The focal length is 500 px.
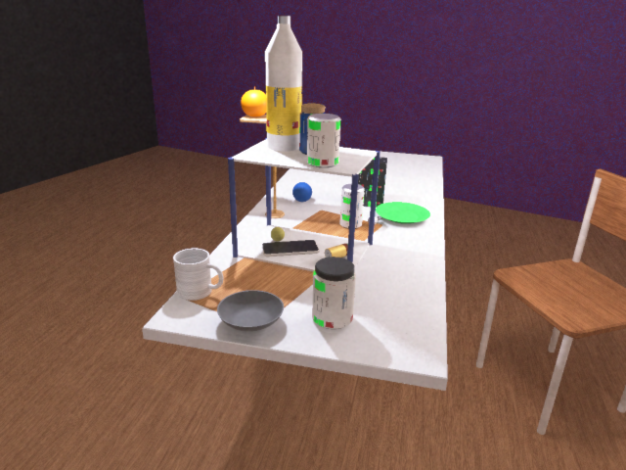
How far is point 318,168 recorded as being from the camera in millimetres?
1130

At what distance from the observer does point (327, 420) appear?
1.849 meters

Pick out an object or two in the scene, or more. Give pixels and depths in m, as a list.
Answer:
- can (346, 206): 1.445 m
- bowl (250, 309): 1.067 m
- plate (403, 212): 1.592 m

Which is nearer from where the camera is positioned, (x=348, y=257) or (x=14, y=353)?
(x=348, y=257)

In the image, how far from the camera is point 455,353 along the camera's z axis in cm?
222.3

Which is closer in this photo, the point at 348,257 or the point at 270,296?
the point at 270,296

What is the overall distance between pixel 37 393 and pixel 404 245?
61.13 inches

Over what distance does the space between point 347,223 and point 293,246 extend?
0.214 m

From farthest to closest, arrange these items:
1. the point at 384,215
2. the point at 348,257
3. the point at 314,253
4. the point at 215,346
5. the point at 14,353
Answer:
1. the point at 14,353
2. the point at 384,215
3. the point at 314,253
4. the point at 348,257
5. the point at 215,346

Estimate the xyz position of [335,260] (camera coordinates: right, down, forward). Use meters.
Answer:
(0.047, 0.053, 1.016)

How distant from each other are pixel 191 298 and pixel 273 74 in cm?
55.5

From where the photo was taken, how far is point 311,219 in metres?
1.532

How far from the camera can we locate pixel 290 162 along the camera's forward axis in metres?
1.173

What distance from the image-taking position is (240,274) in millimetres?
1212

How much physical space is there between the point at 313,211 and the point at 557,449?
1203 mm

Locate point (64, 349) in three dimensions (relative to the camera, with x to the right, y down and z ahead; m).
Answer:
(-1.093, 0.500, 2.188)

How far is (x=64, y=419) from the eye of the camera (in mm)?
1822

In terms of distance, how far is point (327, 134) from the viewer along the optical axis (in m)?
1.101
